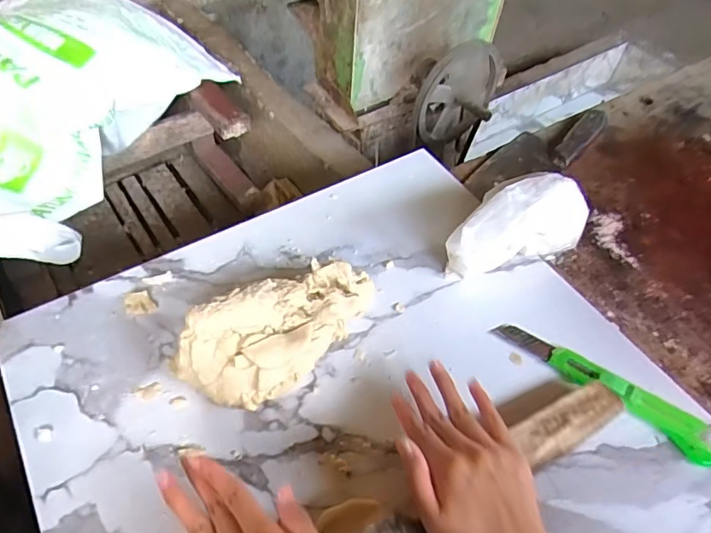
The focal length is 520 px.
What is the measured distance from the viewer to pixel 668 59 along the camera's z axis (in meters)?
2.104

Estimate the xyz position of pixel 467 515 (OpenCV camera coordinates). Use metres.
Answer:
(0.072, 0.159, 0.336)

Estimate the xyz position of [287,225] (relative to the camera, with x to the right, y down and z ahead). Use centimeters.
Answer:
(-7.3, -4.5, 56.3)

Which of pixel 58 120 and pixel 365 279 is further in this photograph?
pixel 58 120

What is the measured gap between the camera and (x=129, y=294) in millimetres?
493

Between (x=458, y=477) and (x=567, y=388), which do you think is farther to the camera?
(x=567, y=388)

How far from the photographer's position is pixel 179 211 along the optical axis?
1.089m

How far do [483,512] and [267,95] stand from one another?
0.942 meters

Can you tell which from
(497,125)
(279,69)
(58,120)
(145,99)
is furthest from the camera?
(497,125)

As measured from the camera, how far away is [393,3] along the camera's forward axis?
849 mm

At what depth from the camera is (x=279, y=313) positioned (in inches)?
17.06

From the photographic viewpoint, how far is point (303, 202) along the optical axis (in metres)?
0.592

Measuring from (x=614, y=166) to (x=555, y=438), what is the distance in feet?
1.338

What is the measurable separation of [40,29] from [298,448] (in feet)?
2.617

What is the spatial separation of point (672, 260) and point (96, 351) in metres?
0.581

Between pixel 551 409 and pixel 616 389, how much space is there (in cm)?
7.0

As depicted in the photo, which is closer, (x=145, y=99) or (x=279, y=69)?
(x=145, y=99)

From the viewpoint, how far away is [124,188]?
1122mm

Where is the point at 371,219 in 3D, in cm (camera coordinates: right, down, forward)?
(1.7, -5.2, 57.2)

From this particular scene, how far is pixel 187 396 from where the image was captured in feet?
1.447

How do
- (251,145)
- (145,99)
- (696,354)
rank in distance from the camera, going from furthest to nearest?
(251,145)
(145,99)
(696,354)

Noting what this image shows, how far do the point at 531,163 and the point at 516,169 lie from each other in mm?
24

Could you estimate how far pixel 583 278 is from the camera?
0.548m
